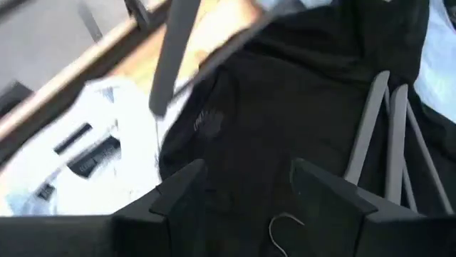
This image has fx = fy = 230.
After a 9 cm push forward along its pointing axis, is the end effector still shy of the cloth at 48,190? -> yes
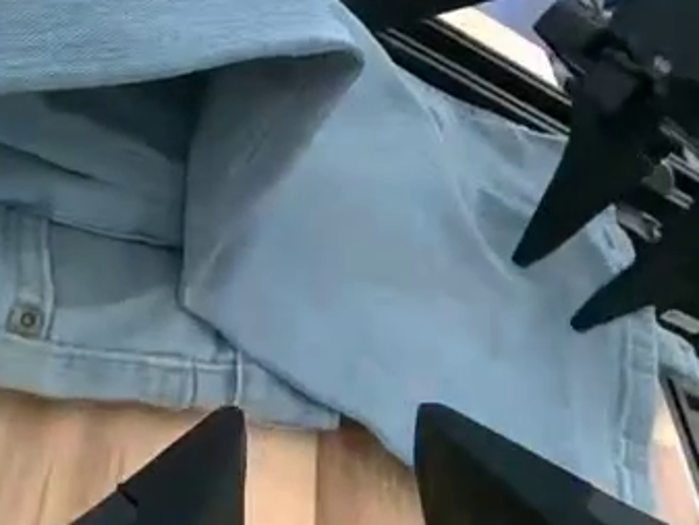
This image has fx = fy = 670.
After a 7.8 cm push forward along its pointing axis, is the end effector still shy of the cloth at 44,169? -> yes
